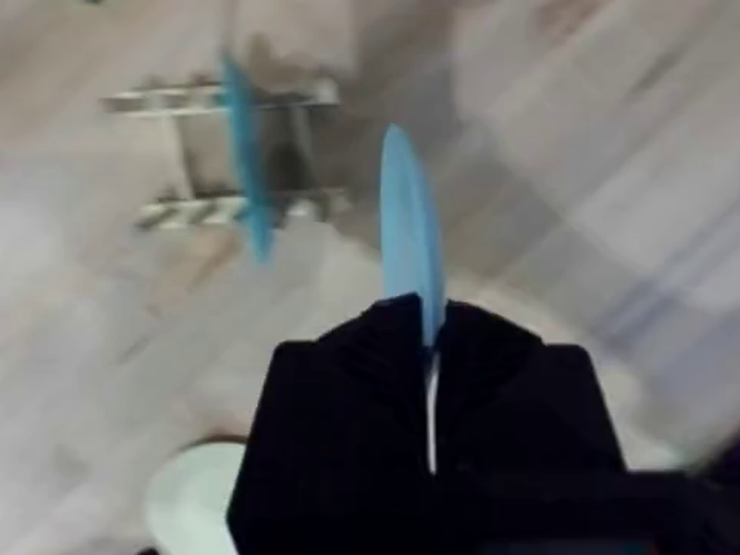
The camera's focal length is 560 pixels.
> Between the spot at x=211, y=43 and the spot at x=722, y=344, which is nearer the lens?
the spot at x=211, y=43
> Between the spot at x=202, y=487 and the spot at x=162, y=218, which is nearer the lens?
the spot at x=162, y=218
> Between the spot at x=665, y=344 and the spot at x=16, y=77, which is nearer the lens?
the spot at x=16, y=77
